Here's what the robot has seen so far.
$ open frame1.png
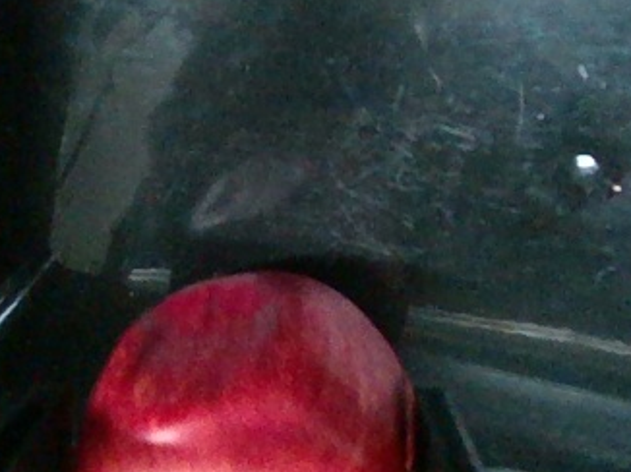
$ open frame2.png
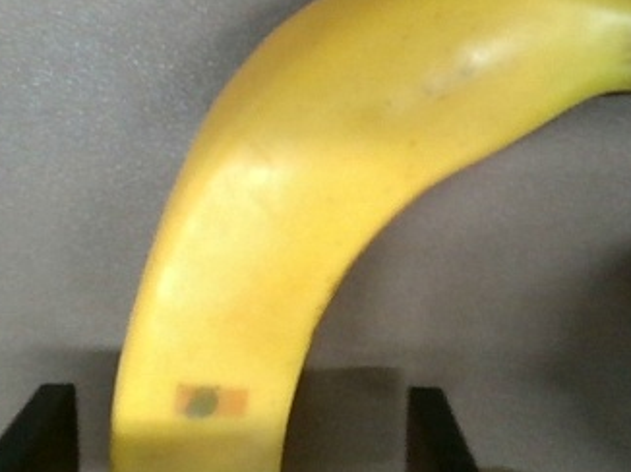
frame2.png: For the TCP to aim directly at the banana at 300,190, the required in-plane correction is 0.013m right and 0.061m up.
